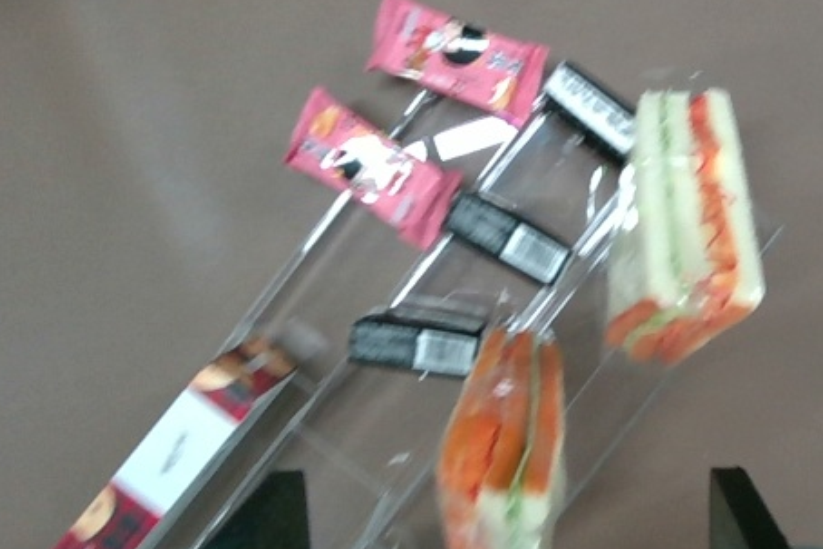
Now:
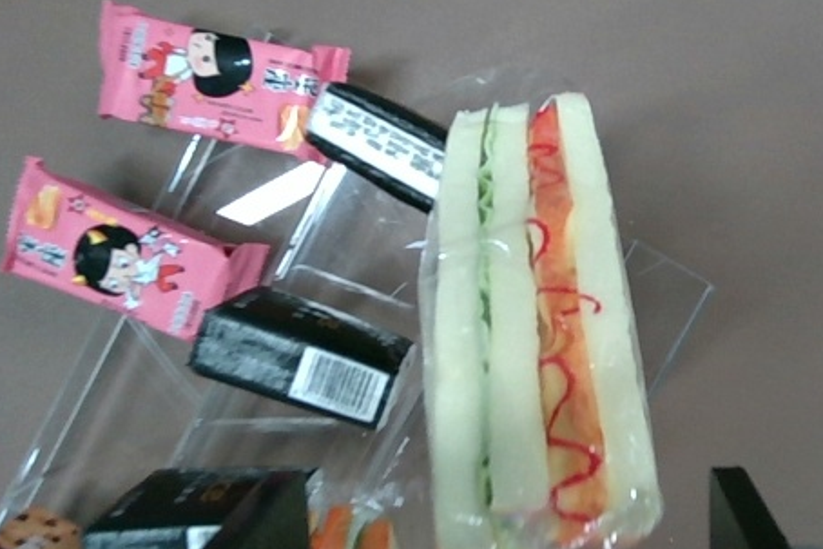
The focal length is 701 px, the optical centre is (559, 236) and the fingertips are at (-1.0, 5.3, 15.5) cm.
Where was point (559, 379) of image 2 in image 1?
[711, 229]
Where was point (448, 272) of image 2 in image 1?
[648, 171]
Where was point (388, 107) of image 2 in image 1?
[595, 83]
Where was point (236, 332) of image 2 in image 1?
[475, 210]
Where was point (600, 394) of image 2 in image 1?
[734, 239]
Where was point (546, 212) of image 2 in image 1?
[703, 150]
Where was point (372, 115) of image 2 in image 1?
[588, 84]
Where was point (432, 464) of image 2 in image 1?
[641, 260]
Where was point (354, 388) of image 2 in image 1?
[542, 259]
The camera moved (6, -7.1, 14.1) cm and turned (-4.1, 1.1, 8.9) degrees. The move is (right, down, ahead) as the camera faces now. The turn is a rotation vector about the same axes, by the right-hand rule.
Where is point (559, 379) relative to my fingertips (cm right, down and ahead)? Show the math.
Same point in image 1: (711, 229)
Lens distortion: small
Corrected for the turn = (711, 229) rotated by (4.1, -1.1, -8.9) degrees = (691, 157)
Shift in y = 157 - 379 = -222 px
Pixels from centre = 157 - 236 = -79 px
Depth = (focal length * move down - pixels from centre * move ahead) / shift = (701 * (-7.1) - (-79) * 14.1) / (-222) = (-4977.1 - (-1113.9)) / (-222) = -3863.2 / (-222) = 17.4 cm
Right of the camera = (x - centre x) * depth / focal length = (559 - 559) * 17.4 / 701 = 0.0 cm
Down from the camera = (y - centre y) * depth / focal length = (379 - 236) * 17.4 / 701 = 3.5 cm
Offset = (right, down, depth) - fingertips = (0.0, 3.5, 17.4) - (-1.0, 5.3, 15.5) = (1.0, -1.8, 1.9) cm
Between the fingers? no
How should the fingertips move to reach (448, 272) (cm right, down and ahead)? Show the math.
Same point in image 1: (648, 171)
Lens distortion: small
Corrected for the turn = (648, 171) rotated by (4.1, -1.1, -8.9) degrees = (620, 108)
Shift in x = 620 - 448 = 172 px
Pixels from centre = 620 - 559 = 61 px
Depth = (focal length * move right - pixels from centre * move ahead) / shift = (701 * 6 - 61 * 14.1) / 172 = (4206 - 860.1) / 172 = 3345.9 / 172 = 19.5 cm
Right of the camera = (x - centre x) * depth / focal length = (448 - 559) * 19.5 / 701 = -3.1 cm
Down from the camera = (y - centre y) * depth / focal length = (272 - 236) * 19.5 / 701 = 1.0 cm
Offset = (right, down, depth) - fingertips = (-3.1, 1.0, 19.5) - (-1.0, 5.3, 15.5) = (-2.1, -4.3, 4.0) cm
Between the fingers? no
